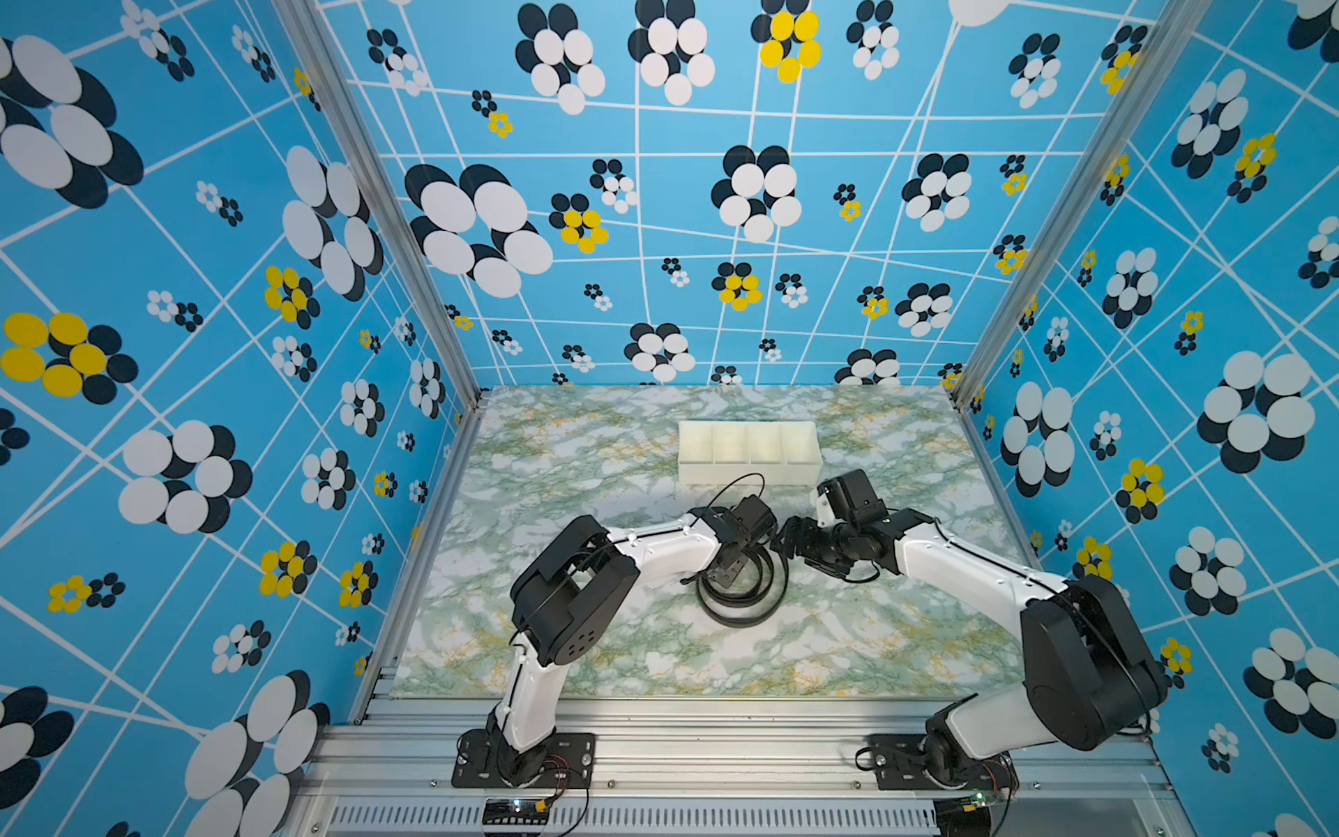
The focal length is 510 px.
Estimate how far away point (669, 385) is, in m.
1.253
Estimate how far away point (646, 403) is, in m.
1.220
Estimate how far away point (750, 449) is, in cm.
112.1
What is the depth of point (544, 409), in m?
1.211
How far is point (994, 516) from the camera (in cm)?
101.8
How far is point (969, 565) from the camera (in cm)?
54.7
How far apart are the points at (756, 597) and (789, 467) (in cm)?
27.6
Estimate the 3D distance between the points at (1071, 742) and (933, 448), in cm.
74.6
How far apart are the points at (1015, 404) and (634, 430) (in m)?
0.814
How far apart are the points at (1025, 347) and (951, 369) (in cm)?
18.4
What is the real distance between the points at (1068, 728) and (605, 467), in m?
0.849
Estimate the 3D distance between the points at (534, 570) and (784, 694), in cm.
50.2
